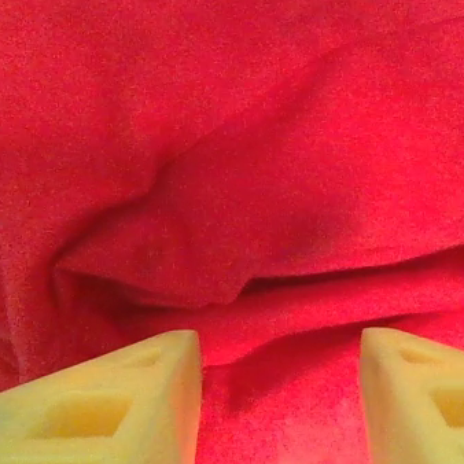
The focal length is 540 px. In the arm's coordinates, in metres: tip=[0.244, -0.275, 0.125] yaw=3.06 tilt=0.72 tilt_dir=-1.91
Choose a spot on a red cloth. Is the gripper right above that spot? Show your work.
Red cloth: pixel (161, 80)
Going straight down, the gripper lands at: (236, 330)
Gap right in the picture ≈ -0.022 m
Gap up in the picture ≈ 0.056 m
Picture right, in the arm's axes = (cos(yaw), sin(yaw)) = (cos(3.06), sin(3.06)) = (-0.997, 0.082)
Picture up, in the arm's axes = (-sin(yaw), cos(yaw)) = (-0.082, -0.997)
Move = gap right × picture right + gap up × picture up = -0.022 × (-0.997, 0.082) + 0.056 × (-0.082, -0.997) = (0.017, -0.058) m
Target = tip + move = (0.244, -0.275) + (0.017, -0.058) = (0.261, -0.333) m
Distance to move = √(0.017² + (-0.058)²) = 0.060 m
Lined up (within 0.02 m)? 0.060 ≥ 0.02, so no
